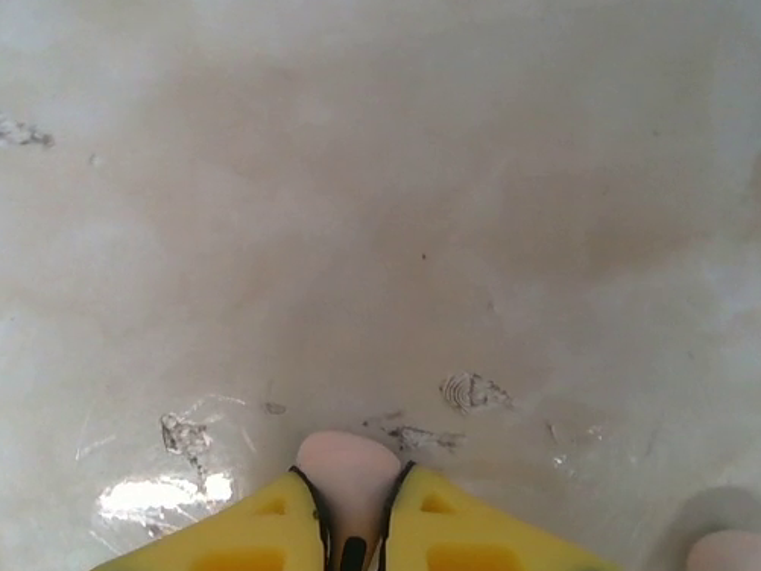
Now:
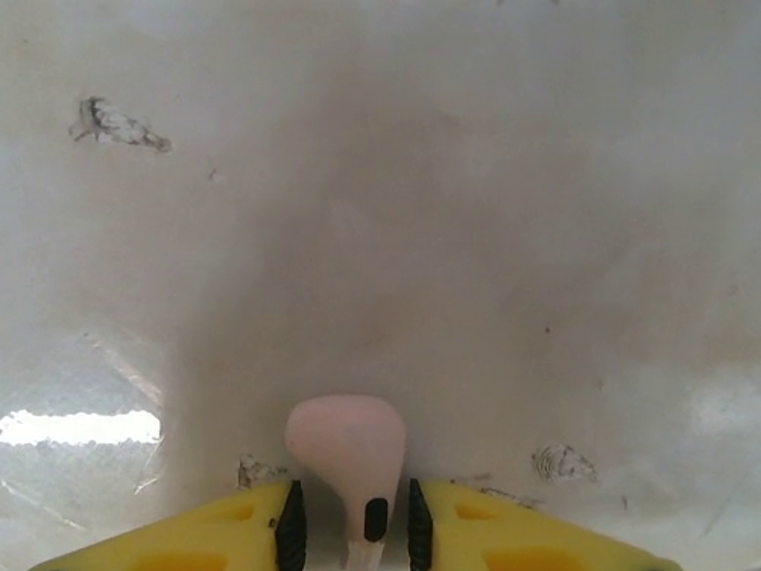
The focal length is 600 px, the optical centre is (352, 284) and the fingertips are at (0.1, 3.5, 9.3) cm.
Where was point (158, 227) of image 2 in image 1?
[55, 212]
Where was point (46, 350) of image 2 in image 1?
out of view
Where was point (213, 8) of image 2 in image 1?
[67, 16]
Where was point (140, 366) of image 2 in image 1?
[61, 339]
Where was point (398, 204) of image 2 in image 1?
[256, 157]
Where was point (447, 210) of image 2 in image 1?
[301, 155]
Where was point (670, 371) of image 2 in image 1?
[560, 283]
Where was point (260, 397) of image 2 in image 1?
[170, 357]
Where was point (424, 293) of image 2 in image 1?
[298, 237]
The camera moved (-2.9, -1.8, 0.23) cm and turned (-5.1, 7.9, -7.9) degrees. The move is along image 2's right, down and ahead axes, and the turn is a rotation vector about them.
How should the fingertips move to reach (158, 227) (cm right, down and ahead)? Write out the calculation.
Match in image 1: (55, 212)
Lens distortion: small
Corrected for the turn = (55, 212) rotated by (5.1, -7.9, 7.9) degrees = (-45, 98)
Shift in x = -45 - 158 = -203 px
Pixels from centre = -45 - 352 = -397 px
Depth = (focal length * move right - pixels from centre * move ahead) / shift = (600 * (-2.9) - (-397) * 0.23) / (-203) = (-1740 - (-91.31)) / (-203) = -1648.69 / (-203) = 8.1 cm
Right of the camera = (x - centre x) * depth / focal length = (158 - 352) * 8.1 / 600 = -2.6 cm
Down from the camera = (y - centre y) * depth / focal length = (227 - 284) * 8.1 / 600 = -0.8 cm
Offset = (right, down, depth) - fingertips = (-2.6, -0.8, 8.1) - (0.1, 3.5, 9.3) = (-2.7, -4.3, -1.2) cm
Between the fingers? no
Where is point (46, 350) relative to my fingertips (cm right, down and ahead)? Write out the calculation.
Match in image 1: out of view, so can't triangulate
Estimated depth: about 8.4 cm
Right of the camera = (x - centre x) * depth / focal length = (46 - 352) * 8.4 / 600 = -4.3 cm
Down from the camera = (y - centre y) * depth / focal length = (350 - 284) * 8.4 / 600 = 0.9 cm
Offset = (right, down, depth) - fingertips = (-4.3, 0.9, 8.4) - (0.1, 3.5, 9.3) = (-4.4, -2.6, -0.9) cm
Between the fingers? no
